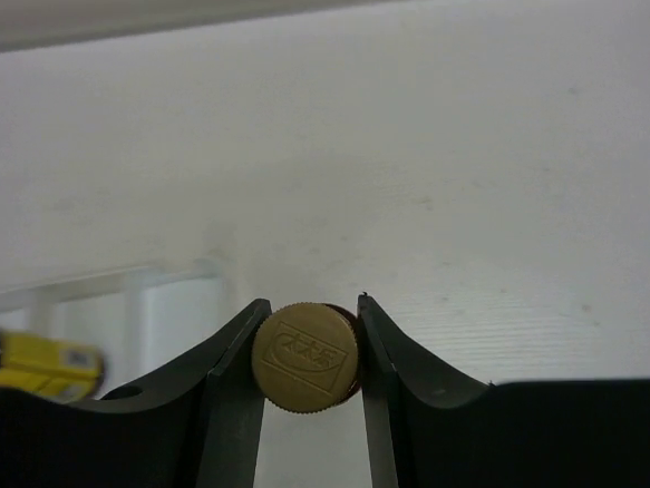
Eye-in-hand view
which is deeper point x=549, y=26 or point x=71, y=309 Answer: point x=549, y=26
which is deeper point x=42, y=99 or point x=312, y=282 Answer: point x=42, y=99
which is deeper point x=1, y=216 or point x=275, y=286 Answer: point x=1, y=216
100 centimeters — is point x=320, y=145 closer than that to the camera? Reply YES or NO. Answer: YES
